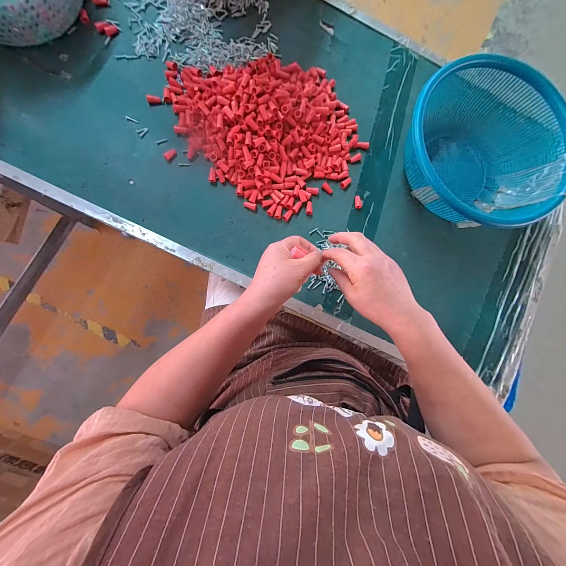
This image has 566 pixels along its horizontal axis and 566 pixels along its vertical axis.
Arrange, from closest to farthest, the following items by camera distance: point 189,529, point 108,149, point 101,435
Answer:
point 189,529, point 101,435, point 108,149

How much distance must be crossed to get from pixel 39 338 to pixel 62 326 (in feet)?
0.318

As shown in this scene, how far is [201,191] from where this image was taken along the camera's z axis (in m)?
0.459

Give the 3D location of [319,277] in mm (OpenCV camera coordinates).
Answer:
(66, -11, 471)

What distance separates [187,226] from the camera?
45.4 cm

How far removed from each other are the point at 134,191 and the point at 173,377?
0.340m

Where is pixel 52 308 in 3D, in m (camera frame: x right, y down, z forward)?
(-0.998, 0.109, 1.093)

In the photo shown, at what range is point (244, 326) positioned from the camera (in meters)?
0.304

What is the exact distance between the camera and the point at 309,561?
0.139 m

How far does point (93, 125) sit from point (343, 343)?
2.054 ft

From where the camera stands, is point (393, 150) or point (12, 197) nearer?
point (393, 150)

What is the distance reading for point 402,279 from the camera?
1.070 ft

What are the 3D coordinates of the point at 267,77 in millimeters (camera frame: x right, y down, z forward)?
(-28, -378, 468)

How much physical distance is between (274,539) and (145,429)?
0.168 m

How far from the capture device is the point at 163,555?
13.6 centimetres

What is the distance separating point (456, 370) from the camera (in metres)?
0.297

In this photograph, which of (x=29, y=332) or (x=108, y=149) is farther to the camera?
(x=29, y=332)

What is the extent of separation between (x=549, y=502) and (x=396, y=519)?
0.162 m

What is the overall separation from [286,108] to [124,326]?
3.592 feet

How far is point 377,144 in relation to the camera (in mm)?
511

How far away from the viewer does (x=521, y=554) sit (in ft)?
0.524

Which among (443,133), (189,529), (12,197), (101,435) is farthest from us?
(12,197)
